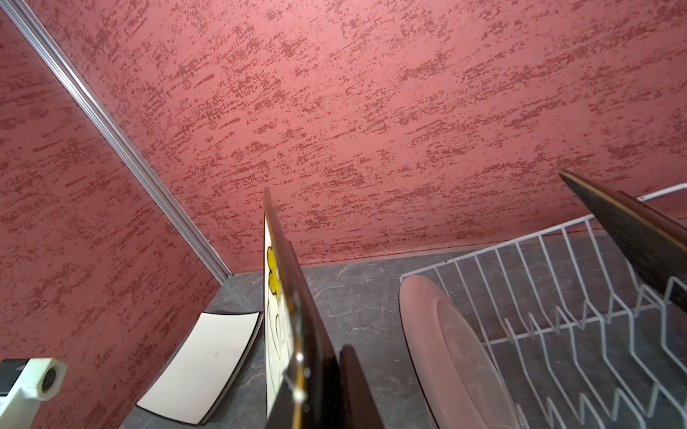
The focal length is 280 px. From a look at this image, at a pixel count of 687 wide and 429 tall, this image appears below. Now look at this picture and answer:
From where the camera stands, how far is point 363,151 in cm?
52.7

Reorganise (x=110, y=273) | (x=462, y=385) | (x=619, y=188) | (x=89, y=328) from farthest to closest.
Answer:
(x=110, y=273)
(x=89, y=328)
(x=619, y=188)
(x=462, y=385)

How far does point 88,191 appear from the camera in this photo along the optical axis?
628mm

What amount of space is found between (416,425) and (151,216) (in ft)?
2.538

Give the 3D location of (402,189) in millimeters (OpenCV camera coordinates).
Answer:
(109, -47, 554)

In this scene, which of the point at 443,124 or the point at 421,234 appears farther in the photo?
the point at 421,234

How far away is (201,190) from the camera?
0.730 m

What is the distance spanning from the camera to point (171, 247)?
31.02 inches

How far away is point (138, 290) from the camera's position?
2.276 feet

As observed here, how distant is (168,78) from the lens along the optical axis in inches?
21.74

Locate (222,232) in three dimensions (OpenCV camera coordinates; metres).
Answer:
(-0.360, 0.048, 0.808)

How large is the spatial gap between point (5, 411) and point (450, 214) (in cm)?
61.6

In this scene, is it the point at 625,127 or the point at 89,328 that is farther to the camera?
the point at 89,328

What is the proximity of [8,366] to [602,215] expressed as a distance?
56.5 centimetres

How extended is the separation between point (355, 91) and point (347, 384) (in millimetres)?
457

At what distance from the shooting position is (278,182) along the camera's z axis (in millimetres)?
630

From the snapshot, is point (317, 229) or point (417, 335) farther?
point (317, 229)

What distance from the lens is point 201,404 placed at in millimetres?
517

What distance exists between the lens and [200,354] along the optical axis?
24.54 inches

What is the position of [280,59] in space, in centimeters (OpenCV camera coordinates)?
(-11.0, -24.8, 46.7)

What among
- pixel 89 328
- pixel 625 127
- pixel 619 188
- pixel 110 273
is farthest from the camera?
pixel 110 273

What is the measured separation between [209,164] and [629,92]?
74.0 cm

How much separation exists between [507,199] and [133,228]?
0.860 m
